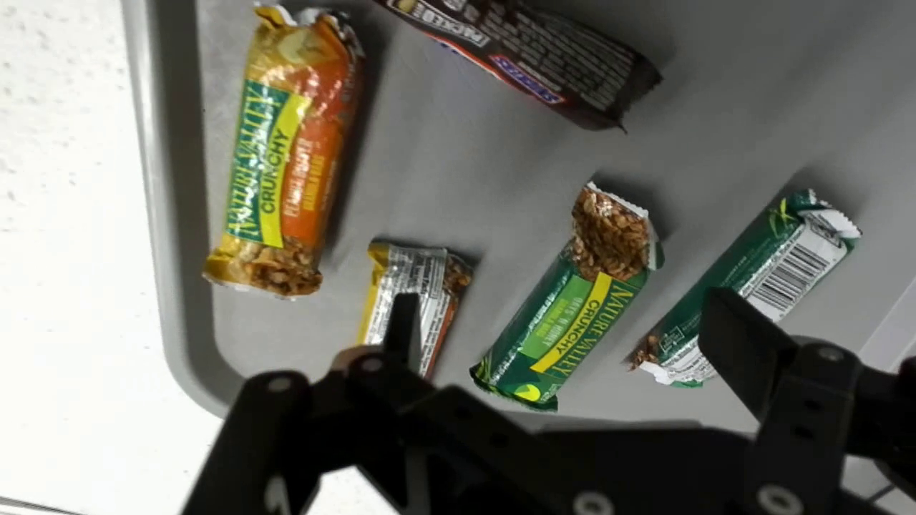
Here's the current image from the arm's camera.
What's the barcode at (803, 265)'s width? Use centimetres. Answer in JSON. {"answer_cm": 3.2}
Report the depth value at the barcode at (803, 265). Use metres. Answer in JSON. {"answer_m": 0.250}
